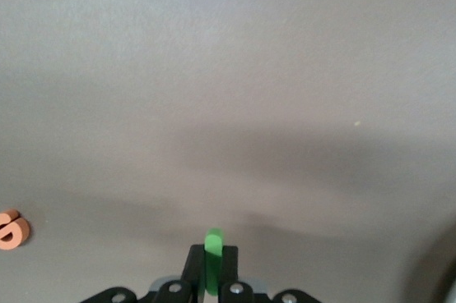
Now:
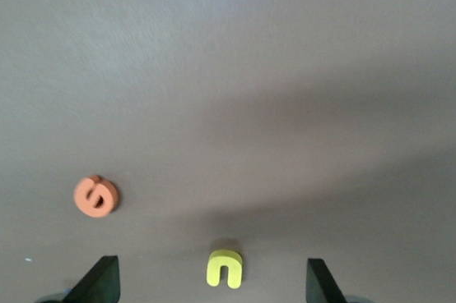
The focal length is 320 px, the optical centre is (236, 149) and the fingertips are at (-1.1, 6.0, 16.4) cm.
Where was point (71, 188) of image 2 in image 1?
out of view
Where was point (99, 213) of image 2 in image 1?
[6, 246]
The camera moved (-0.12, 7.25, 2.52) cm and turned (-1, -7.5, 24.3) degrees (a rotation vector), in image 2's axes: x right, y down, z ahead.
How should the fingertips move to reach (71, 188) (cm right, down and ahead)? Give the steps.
In image 1: out of view, so can't triangulate
Depth by eye ≈ 21.2 cm
Right of the camera ≈ -11.1 cm
Down from the camera ≈ 2.6 cm
From the fingertips = (right, down, depth) - fingertips = (-11.1, 2.6, 21.2) - (-1.1, 6.0, 16.4) = (-10.0, -3.4, 4.8) cm
Would closing now pinch that exact spot? no
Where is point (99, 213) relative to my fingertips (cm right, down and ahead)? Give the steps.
In image 1: (6, 246)
Lens distortion: small
Without the rotation = (6, 246) rotated by (1, 7.5, -24.3) degrees = (117, 305)
Shift in y = 305 - 213 = 92 px
Pixels from centre = 305 - 149 = 156 px
Depth = (focal length · move down - pixels from centre · move ahead) / shift = (320 · 7.25 - 156 · 2.52) / 92 = (2320 - 393.12) / 92 = 1926.88 / 92 = 20.9 cm
Right of the camera = (x - centre x) · depth / focal length = (99 - 236) · 20.9 / 320 = -8.9 cm
Down from the camera = (y - centre y) · depth / focal length = (213 - 149) · 20.9 / 320 = 4.2 cm
From the fingertips = (right, down, depth) - fingertips = (-8.9, 4.2, 20.9) - (-1.1, 6.0, 16.4) = (-7.8, -1.8, 4.5) cm
Would closing now pinch that exact spot? no
